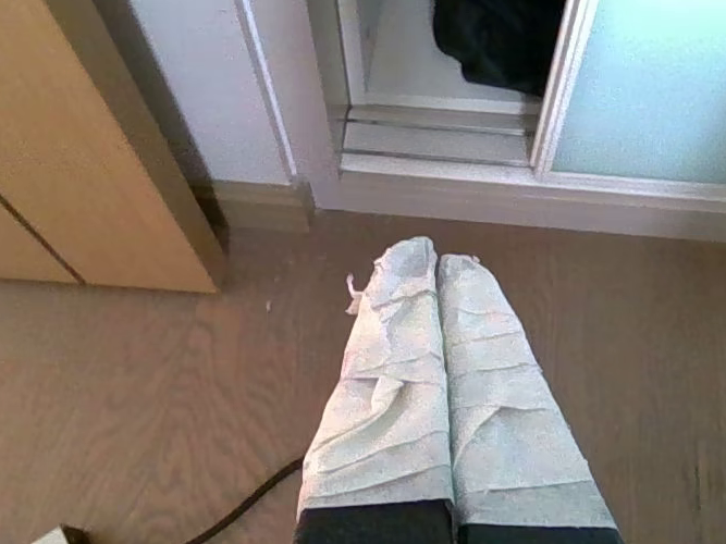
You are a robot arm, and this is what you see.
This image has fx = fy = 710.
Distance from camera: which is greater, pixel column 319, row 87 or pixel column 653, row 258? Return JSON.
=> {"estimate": "pixel column 653, row 258"}
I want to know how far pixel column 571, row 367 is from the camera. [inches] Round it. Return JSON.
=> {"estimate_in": 29}
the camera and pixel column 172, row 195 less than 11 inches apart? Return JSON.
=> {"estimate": false}
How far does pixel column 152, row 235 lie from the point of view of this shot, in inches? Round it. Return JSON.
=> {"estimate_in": 26}
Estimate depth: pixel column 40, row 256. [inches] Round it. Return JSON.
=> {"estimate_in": 28}
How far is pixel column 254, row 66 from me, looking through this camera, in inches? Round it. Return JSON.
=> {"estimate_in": 24}
